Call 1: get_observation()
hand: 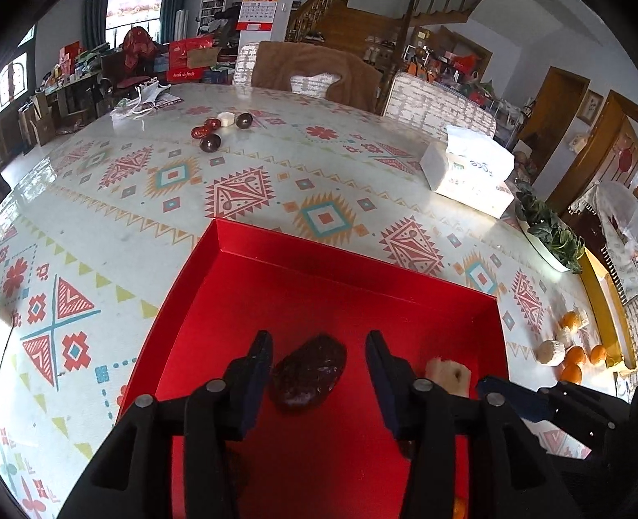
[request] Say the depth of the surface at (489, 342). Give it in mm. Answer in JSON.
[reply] {"value_mm": 162}
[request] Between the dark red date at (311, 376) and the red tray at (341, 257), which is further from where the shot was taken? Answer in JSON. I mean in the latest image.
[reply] {"value": "red tray"}
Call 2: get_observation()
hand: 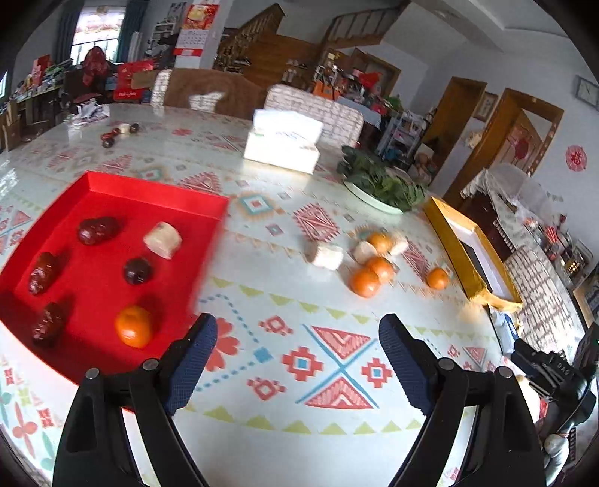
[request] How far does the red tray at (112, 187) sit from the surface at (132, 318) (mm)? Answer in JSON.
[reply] {"value_mm": 213}
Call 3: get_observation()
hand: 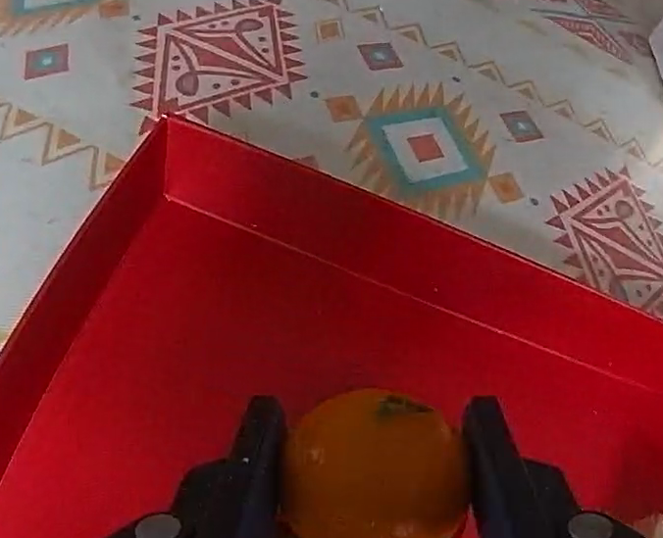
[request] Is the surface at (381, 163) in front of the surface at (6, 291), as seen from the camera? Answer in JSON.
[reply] {"value": false}
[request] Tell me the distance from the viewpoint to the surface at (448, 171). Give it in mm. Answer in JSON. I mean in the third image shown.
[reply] {"value_mm": 228}
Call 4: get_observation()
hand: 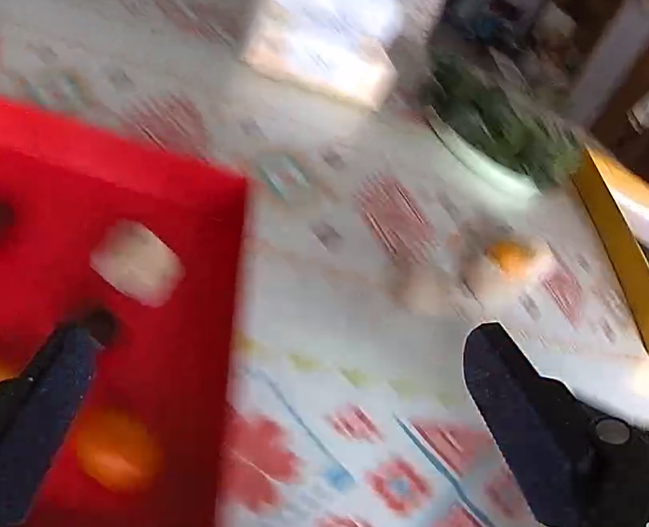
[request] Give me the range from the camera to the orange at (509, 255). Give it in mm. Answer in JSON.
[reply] {"value_mm": 377}
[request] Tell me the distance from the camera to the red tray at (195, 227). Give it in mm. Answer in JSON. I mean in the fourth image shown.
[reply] {"value_mm": 286}
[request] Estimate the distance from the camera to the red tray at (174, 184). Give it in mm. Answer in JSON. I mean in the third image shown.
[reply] {"value_mm": 178}
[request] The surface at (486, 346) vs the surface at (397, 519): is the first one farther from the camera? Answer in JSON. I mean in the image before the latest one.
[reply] {"value": true}
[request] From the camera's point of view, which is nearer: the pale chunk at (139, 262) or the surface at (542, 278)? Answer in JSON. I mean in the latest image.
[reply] {"value": "pale chunk at (139, 262)"}
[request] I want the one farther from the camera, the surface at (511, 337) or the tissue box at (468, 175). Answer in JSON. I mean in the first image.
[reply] {"value": "tissue box at (468, 175)"}
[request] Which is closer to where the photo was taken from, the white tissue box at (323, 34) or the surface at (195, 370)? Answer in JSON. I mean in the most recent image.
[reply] {"value": "surface at (195, 370)"}
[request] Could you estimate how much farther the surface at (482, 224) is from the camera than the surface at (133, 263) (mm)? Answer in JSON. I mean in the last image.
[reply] {"value_mm": 222}
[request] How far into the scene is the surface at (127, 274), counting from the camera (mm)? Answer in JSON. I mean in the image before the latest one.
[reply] {"value_mm": 166}
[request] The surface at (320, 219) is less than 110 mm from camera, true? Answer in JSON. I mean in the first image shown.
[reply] {"value": false}
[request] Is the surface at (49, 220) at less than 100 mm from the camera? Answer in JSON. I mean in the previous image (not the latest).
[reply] {"value": false}
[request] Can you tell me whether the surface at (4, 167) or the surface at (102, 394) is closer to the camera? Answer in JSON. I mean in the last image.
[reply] {"value": "surface at (102, 394)"}
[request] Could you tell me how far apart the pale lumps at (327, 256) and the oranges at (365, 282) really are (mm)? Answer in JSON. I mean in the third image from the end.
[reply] {"value_mm": 53}
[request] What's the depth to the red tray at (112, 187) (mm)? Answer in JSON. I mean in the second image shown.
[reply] {"value_mm": 229}
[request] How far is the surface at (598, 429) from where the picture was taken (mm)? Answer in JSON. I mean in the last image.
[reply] {"value_mm": 76}
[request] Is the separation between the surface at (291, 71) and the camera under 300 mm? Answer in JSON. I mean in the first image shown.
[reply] {"value": false}
